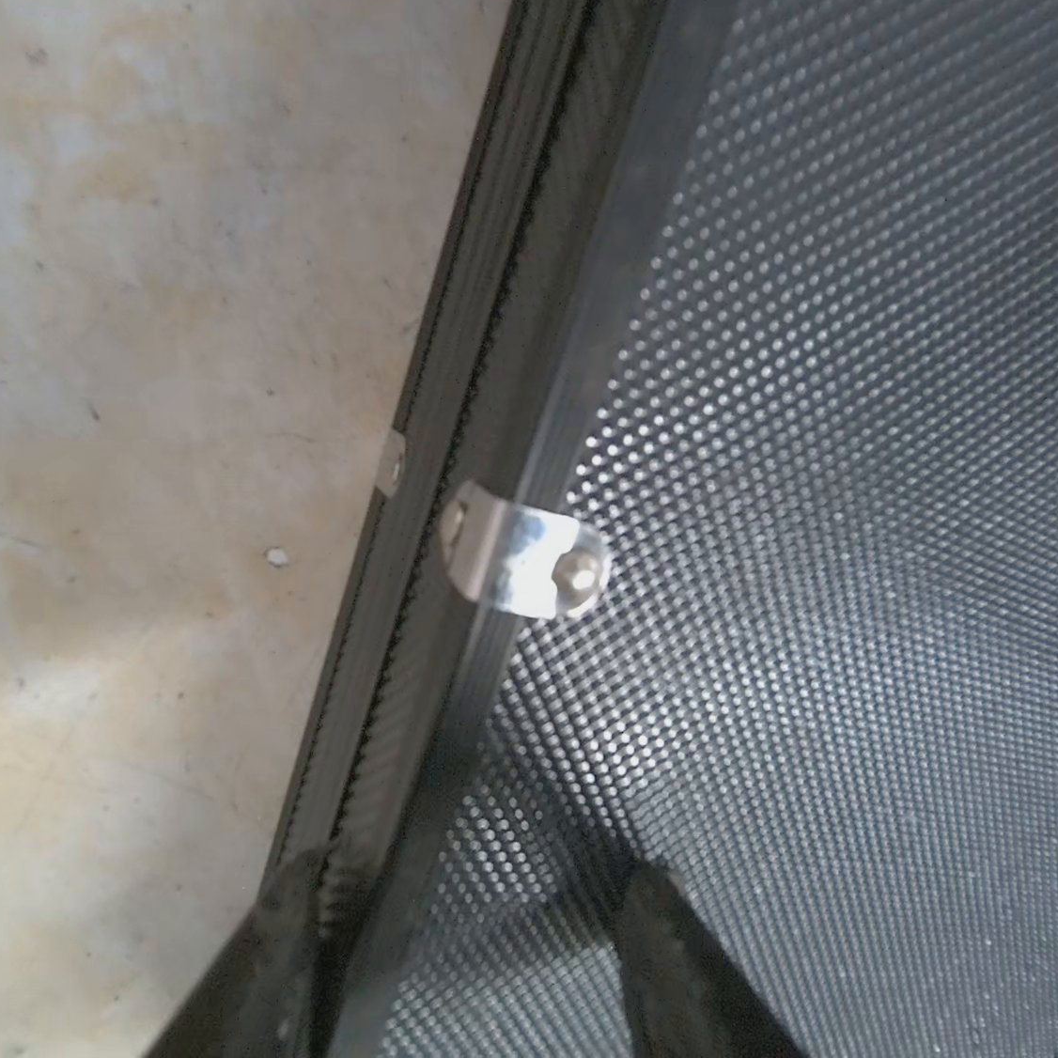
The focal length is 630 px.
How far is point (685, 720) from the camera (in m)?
0.084
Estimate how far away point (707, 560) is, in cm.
7.8
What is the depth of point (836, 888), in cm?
10.7
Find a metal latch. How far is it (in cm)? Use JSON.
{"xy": [527, 558], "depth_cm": 6.9}
